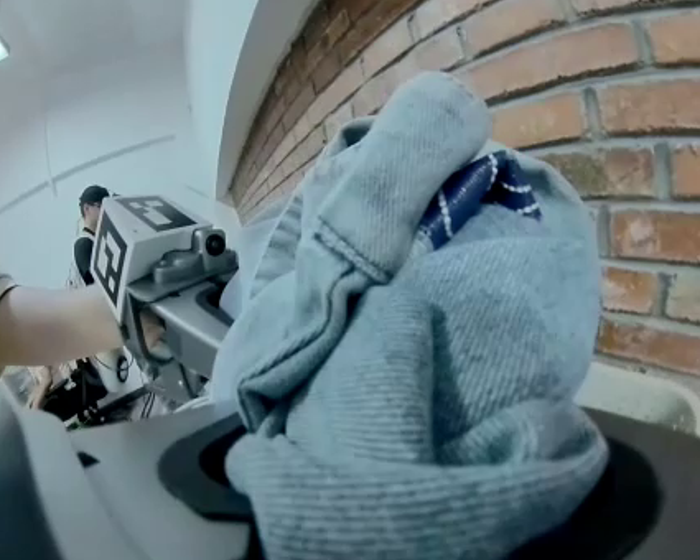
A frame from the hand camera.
### Camera-wise, point <317, 150> or point <331, 134>, which is closer?
point <331, 134>

### In this picture, how far from the camera is point <613, 256> in inches?
6.0 inches

### Looking at this photo, what's the depth of point <180, 244> in inches?
7.2 inches

### I'd like to know the distance between point <518, 83> and point <516, 89>. Report lengths in inches.
0.3 inches

### How far off is point <518, 83> from whoever took this picture in inches?
6.7 inches

